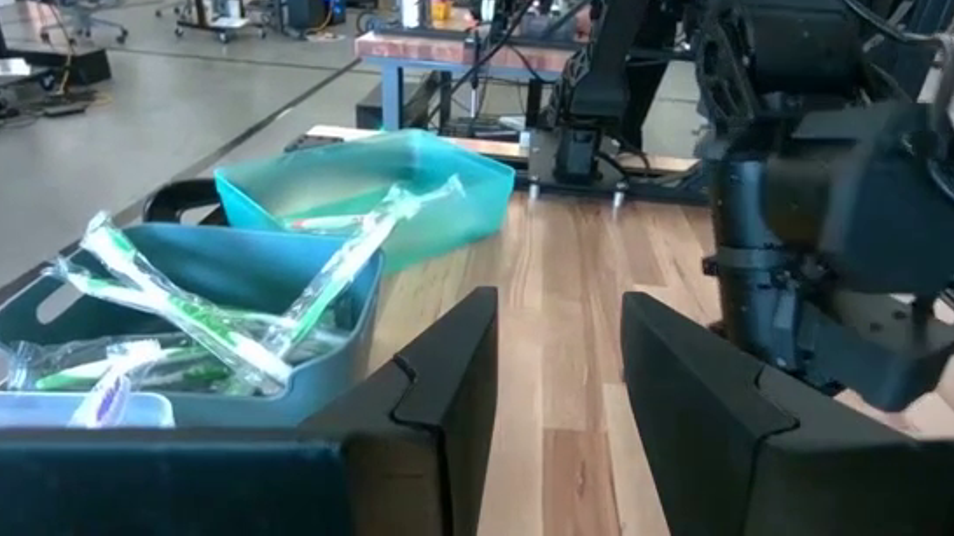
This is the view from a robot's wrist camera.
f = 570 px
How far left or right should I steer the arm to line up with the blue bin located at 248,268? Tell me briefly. Approximately 8.3 inches left.
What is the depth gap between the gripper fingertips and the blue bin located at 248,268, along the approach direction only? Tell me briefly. The blue bin located at 248,268: 11.6 inches.
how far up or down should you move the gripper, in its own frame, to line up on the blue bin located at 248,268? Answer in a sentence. It's 4.8 inches down in the gripper's frame.
